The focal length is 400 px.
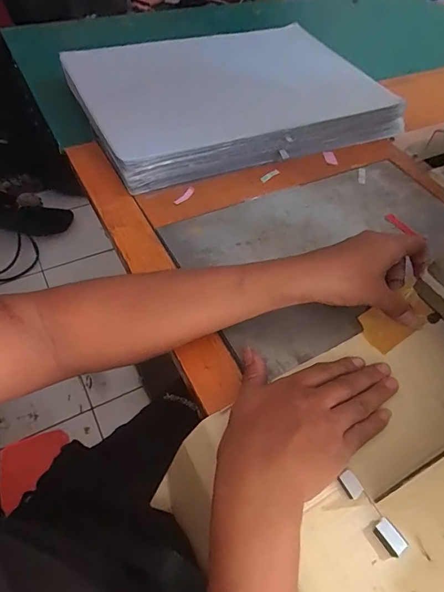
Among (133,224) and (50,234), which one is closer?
(133,224)

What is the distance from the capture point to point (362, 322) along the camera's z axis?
418mm

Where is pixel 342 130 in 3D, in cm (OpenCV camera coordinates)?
(19.1, -26.2, 62.9)

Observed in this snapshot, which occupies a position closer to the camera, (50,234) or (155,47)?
(155,47)

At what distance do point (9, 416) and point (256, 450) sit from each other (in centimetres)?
113.1

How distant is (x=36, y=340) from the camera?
32.6 cm

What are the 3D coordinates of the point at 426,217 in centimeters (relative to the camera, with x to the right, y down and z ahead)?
(28.8, -11.1, 56.2)

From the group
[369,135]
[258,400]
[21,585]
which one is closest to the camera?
[21,585]

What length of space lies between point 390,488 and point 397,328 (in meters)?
0.17

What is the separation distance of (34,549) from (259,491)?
167 millimetres

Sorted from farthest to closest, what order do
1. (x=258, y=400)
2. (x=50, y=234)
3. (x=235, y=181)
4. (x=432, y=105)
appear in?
(x=50, y=234)
(x=432, y=105)
(x=235, y=181)
(x=258, y=400)

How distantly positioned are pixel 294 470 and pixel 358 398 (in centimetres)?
11.3

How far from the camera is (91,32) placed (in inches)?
35.54

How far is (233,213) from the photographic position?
0.53 meters

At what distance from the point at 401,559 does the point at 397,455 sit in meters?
0.08

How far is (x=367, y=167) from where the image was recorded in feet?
2.03

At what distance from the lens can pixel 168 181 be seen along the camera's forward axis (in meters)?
0.55

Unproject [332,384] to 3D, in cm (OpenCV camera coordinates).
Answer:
(9.8, 7.9, 35.4)

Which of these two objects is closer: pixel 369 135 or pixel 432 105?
pixel 369 135

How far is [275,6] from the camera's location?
3.391ft

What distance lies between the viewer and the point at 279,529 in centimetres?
24.8

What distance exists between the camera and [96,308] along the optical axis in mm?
352

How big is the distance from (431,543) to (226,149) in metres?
0.49
